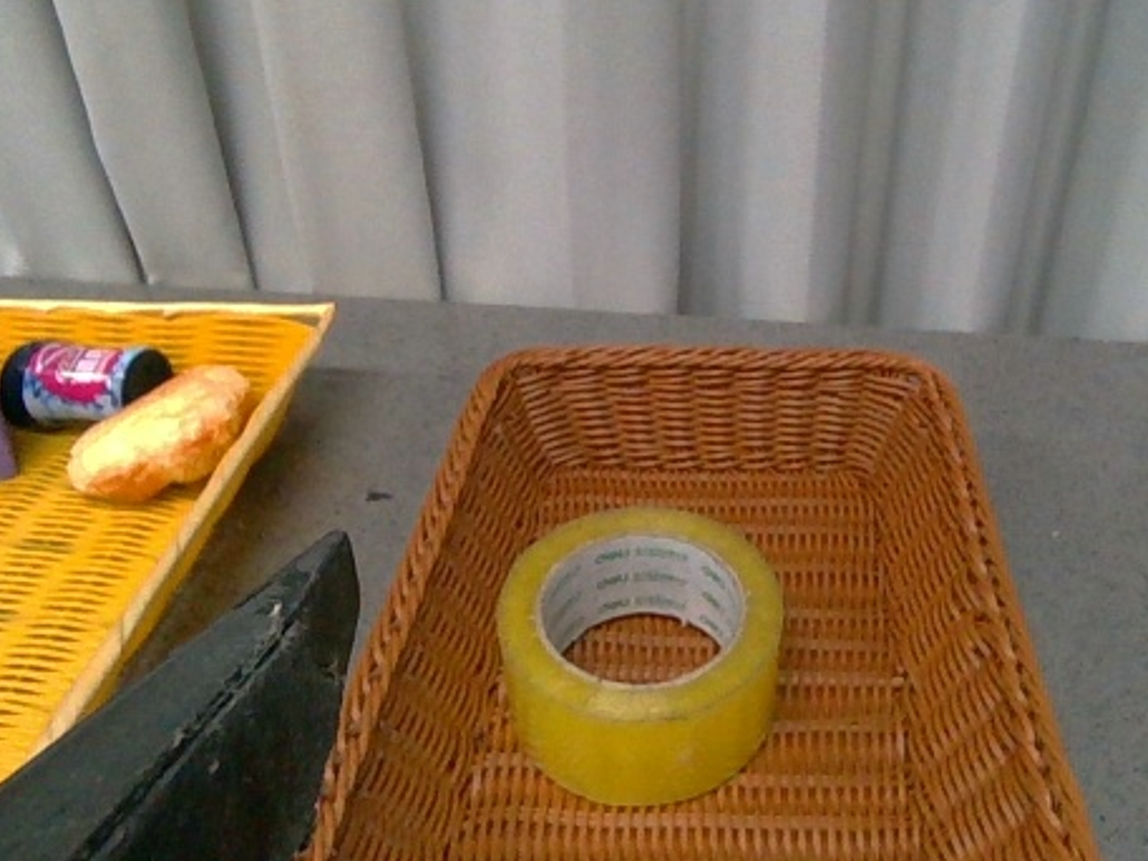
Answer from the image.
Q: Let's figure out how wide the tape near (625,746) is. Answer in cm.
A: The tape near (625,746) is roughly 9.8 cm across.
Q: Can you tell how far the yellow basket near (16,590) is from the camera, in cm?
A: From where the picture was taken, the yellow basket near (16,590) is about 46.8 cm away.
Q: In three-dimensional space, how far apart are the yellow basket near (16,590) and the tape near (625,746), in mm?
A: The distance separating the yellow basket near (16,590) and the tape near (625,746) is roughly 317 mm.
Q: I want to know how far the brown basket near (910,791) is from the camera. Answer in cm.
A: The brown basket near (910,791) lies at roughly 37.4 cm from the camera.
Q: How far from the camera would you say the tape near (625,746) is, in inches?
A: The camera is separated from the tape near (625,746) by 13.6 in.
